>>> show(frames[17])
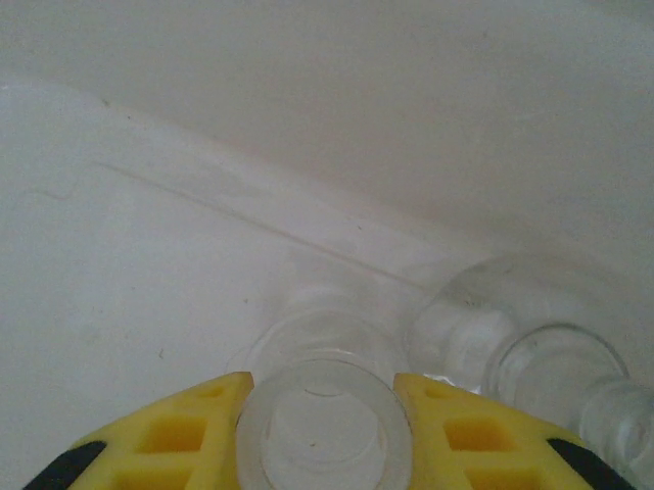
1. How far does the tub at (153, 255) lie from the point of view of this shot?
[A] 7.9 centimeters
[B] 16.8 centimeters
B
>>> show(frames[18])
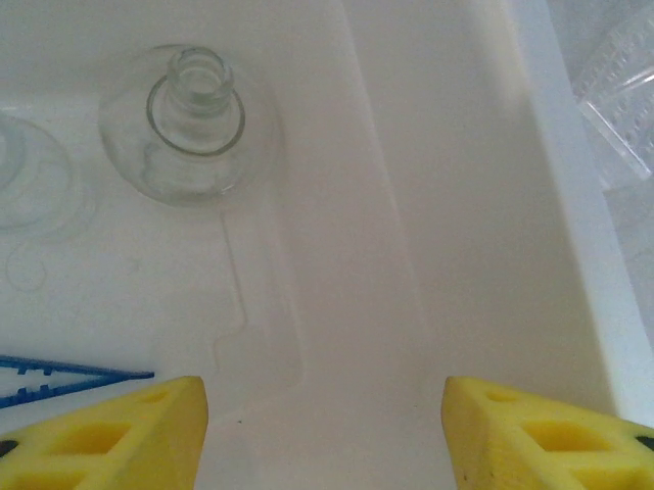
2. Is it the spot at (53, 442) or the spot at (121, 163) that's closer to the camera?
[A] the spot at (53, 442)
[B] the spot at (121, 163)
A
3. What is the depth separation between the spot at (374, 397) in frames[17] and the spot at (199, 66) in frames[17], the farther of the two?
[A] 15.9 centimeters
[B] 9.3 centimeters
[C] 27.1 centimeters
B
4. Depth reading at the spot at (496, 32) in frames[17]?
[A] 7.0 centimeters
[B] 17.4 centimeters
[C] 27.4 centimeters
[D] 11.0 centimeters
B
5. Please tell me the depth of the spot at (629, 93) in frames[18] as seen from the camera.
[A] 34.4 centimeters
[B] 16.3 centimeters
A
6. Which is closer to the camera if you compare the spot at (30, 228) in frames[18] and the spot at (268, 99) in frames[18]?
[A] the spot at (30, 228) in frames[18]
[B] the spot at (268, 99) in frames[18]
A
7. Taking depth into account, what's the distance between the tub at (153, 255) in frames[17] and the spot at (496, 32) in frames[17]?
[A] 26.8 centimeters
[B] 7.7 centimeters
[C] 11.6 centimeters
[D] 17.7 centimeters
D
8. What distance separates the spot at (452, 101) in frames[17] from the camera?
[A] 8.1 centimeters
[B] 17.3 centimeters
B
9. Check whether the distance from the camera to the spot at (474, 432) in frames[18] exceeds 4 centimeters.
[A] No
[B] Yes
B
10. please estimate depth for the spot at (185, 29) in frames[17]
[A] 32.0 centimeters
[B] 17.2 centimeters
B
